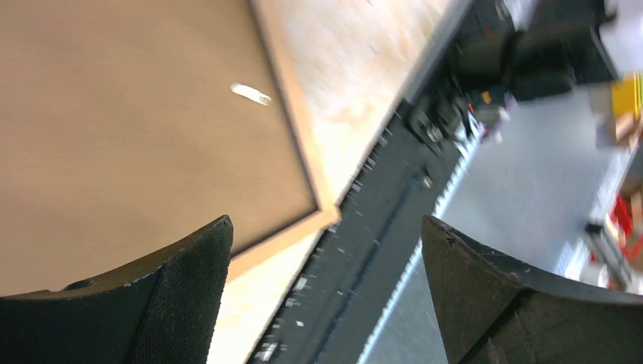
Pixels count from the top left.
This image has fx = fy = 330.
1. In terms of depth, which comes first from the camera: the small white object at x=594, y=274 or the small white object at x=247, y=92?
the small white object at x=247, y=92
